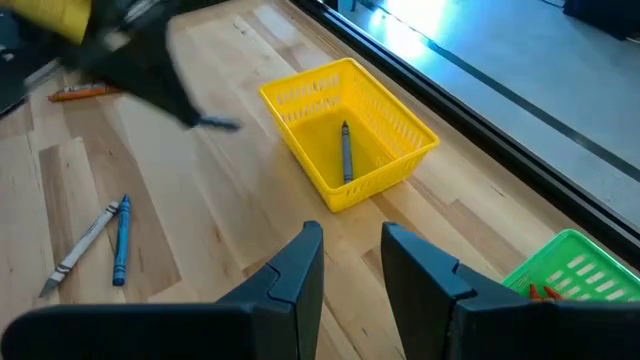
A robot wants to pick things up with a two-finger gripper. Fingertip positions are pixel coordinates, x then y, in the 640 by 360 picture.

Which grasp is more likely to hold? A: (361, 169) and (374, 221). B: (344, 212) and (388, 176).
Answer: A

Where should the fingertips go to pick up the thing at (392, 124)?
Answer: [[270, 148], [296, 134]]

